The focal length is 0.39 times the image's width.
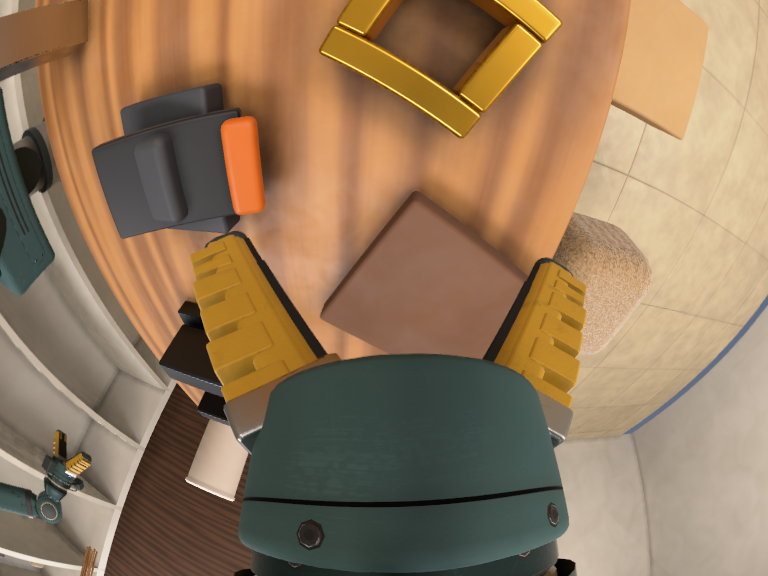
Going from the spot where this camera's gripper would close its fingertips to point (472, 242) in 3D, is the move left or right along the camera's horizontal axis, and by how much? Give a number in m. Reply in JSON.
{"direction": "right", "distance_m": 0.058}

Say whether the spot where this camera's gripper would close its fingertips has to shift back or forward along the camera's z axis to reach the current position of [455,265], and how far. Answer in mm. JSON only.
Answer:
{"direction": "forward", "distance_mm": 95}

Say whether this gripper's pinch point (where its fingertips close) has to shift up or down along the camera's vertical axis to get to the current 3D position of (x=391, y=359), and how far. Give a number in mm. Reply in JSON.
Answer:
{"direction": "down", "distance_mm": 18}

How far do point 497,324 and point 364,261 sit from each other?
0.425 feet

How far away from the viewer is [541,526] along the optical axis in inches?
1.09

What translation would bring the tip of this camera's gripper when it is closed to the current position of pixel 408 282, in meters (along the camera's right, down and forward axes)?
(0.015, 0.002, 0.112)

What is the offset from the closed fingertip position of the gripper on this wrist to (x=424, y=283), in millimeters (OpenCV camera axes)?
(27, 3, 110)

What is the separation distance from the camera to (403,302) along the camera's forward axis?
9.64 inches

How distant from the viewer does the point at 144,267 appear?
0.295 m

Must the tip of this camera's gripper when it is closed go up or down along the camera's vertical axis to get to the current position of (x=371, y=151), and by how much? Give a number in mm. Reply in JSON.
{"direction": "up", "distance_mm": 86}

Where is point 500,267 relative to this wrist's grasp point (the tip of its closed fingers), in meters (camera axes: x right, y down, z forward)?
(0.082, -0.009, 0.091)

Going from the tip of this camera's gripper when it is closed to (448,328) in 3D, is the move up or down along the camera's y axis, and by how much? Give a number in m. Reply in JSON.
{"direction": "down", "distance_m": 0.043}

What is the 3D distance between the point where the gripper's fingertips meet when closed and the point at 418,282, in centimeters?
11.2

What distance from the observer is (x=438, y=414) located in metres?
0.038

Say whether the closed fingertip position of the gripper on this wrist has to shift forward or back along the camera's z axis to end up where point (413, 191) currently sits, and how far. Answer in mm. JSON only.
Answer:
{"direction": "forward", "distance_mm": 83}

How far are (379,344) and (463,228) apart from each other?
0.469 ft

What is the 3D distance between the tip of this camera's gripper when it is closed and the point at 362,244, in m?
0.125

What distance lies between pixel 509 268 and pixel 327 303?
0.527 ft

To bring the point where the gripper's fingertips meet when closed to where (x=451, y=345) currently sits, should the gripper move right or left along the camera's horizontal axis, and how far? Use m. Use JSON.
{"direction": "right", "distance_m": 0.060}

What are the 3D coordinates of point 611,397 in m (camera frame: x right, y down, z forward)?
(1.915, 0.922, 1.860)
